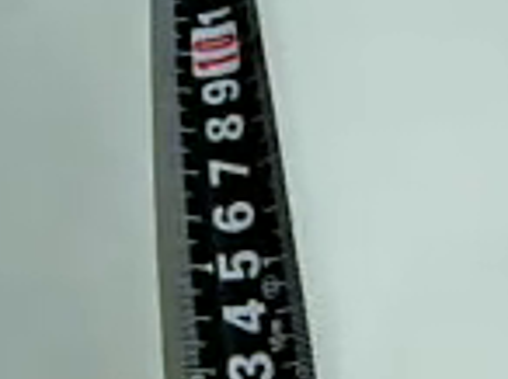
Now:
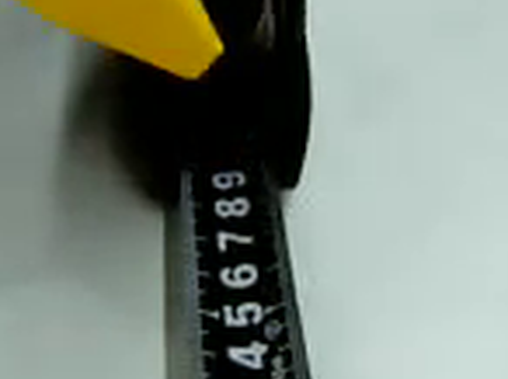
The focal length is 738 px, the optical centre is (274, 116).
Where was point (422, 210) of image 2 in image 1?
out of view
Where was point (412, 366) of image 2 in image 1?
out of view
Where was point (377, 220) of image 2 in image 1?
out of view
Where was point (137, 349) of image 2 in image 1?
out of view
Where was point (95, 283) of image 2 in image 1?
out of view
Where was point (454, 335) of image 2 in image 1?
out of view
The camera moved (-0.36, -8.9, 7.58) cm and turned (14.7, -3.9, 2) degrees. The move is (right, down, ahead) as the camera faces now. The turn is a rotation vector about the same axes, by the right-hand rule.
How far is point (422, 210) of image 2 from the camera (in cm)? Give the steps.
Same point in image 1: out of view, so can't triangulate
Estimated depth ≈ 18.9 cm
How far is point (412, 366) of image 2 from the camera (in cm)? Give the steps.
Same point in image 1: out of view, so can't triangulate
Estimated depth ≈ 15.6 cm
